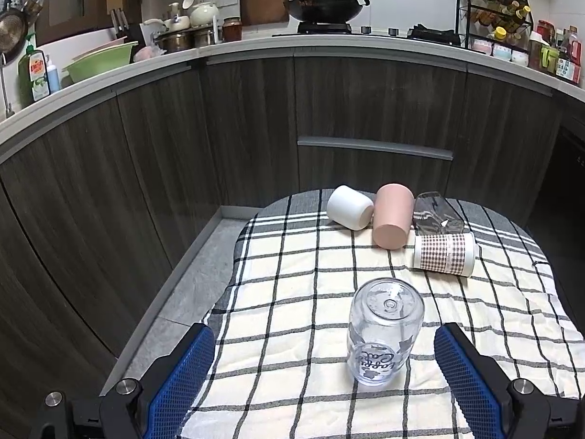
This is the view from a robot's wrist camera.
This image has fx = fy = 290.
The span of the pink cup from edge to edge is 7 cm.
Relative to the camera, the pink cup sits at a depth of 49 cm.
